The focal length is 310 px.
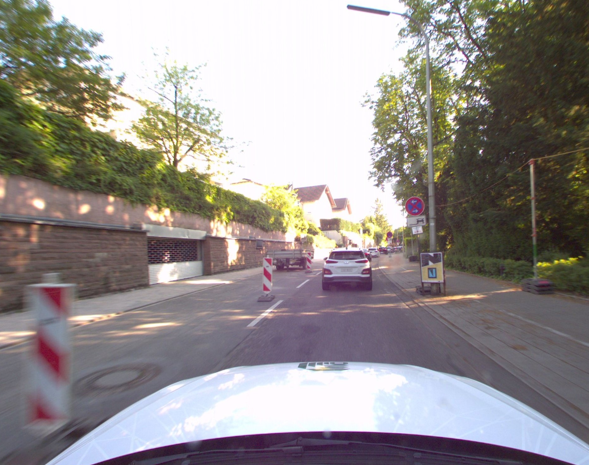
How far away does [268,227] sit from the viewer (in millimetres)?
30472

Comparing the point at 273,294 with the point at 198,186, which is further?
the point at 198,186

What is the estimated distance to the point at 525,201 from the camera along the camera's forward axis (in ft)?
34.0

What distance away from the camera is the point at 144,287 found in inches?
499

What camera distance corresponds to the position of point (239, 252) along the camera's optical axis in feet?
74.4

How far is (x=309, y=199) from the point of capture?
65000 mm

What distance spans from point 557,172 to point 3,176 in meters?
16.0

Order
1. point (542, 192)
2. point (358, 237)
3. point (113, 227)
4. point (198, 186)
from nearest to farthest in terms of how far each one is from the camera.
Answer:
point (542, 192), point (113, 227), point (198, 186), point (358, 237)

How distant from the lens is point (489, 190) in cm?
1083

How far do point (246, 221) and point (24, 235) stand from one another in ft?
58.7

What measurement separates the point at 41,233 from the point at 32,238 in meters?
0.27

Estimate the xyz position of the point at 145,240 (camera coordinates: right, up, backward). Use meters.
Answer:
(-6.05, -0.37, -13.06)

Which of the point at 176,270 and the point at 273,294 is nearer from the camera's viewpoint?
the point at 273,294

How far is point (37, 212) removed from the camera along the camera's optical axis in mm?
9560

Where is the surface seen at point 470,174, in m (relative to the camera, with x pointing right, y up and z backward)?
(6.96, 2.25, -11.60)

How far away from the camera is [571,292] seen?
6919mm

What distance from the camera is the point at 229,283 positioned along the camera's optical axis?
14.0m

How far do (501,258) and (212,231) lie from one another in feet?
52.6

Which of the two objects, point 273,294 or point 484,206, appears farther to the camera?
point 484,206

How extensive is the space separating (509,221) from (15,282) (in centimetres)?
1500

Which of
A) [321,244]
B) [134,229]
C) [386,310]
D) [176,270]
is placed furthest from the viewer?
[321,244]

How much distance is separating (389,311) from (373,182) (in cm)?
2335

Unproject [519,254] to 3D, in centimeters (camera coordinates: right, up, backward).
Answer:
(850, -80, -1081)
